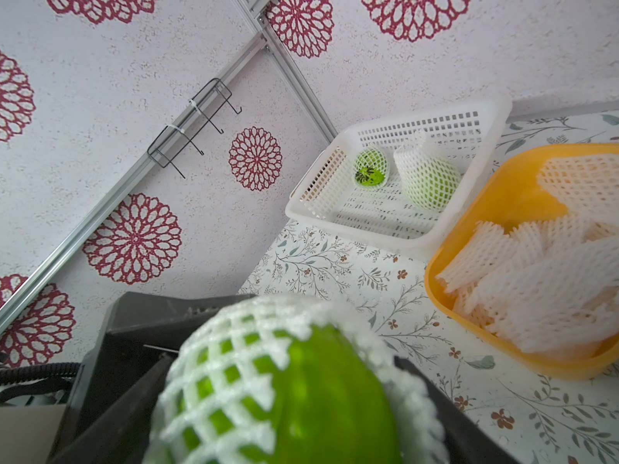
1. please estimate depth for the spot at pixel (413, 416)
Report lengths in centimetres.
7.3 cm
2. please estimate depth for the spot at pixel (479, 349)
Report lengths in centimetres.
32.8 cm
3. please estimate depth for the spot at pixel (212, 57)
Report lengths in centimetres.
62.8 cm
